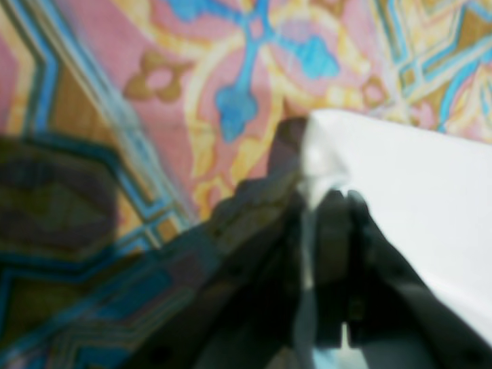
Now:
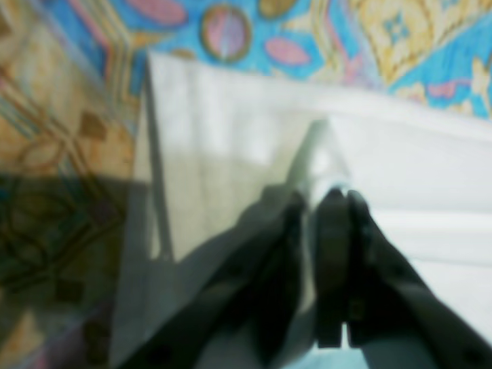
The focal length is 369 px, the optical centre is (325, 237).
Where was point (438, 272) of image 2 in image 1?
out of view
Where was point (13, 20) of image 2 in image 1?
out of view
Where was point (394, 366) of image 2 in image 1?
on the gripper
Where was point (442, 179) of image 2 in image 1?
out of view
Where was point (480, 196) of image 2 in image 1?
out of view
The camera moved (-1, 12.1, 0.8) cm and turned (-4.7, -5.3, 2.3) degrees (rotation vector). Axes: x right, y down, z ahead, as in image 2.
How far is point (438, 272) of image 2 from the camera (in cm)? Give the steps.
Same point in image 1: out of view, so can't triangulate
Depth by eye ≈ 17.1 cm
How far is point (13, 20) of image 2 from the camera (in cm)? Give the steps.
Same point in image 1: out of view, so can't triangulate
Depth by eye ≈ 9.9 cm
